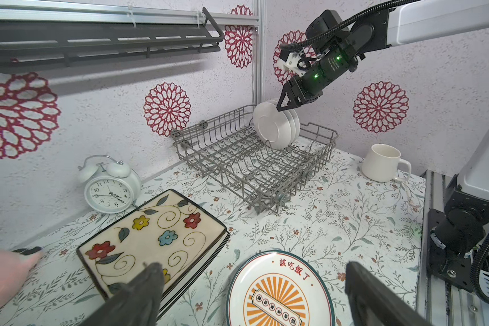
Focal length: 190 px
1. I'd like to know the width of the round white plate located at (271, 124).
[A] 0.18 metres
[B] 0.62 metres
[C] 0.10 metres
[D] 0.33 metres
[A]
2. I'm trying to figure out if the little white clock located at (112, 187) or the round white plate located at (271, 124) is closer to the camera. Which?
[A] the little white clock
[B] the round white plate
[A]
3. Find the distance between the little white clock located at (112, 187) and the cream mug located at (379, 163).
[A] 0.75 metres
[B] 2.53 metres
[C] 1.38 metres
[A]
